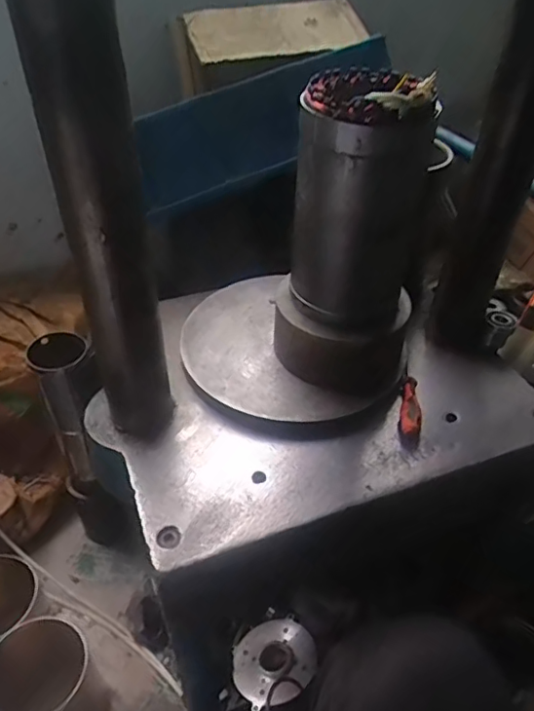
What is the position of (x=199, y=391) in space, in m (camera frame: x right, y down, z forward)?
(-0.074, 0.040, 0.614)

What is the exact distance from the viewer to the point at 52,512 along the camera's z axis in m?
0.993

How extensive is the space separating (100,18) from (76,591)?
2.751ft

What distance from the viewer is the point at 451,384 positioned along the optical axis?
64.5 centimetres

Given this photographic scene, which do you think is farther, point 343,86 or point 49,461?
point 49,461

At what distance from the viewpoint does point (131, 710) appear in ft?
2.557

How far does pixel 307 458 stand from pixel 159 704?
1.633 ft

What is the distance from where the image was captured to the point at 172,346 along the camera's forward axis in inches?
26.35

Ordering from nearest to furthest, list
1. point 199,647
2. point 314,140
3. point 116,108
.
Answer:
point 116,108, point 314,140, point 199,647

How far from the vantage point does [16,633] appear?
0.695 metres

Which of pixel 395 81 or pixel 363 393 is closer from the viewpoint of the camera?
pixel 395 81

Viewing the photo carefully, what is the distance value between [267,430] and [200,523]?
12.4 cm

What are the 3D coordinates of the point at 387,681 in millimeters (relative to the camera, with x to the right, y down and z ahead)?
(89, 241, 400)

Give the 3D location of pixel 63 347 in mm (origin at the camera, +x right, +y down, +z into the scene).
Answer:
(-275, -10, 764)

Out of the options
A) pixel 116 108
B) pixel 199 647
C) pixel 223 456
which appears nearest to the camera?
pixel 116 108

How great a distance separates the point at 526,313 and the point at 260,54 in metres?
0.499

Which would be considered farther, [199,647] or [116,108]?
[199,647]

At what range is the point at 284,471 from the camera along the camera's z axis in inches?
21.58

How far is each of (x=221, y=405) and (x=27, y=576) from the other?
1.415 ft

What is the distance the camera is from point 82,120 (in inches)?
15.19

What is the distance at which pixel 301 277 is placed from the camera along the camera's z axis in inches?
22.39

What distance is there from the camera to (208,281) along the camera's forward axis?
0.962m

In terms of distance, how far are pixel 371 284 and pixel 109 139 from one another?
282 mm
